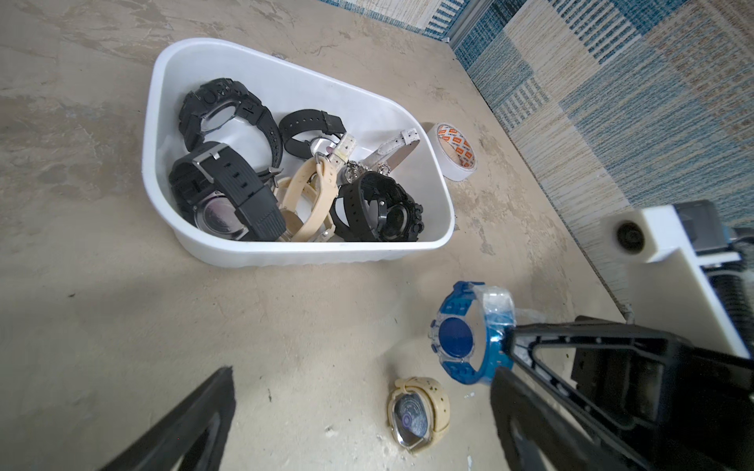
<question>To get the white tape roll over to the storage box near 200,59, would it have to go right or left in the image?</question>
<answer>Left</answer>
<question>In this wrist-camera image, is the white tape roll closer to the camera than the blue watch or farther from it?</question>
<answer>Farther</answer>
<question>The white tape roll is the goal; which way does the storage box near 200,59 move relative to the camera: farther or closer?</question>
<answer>Farther</answer>
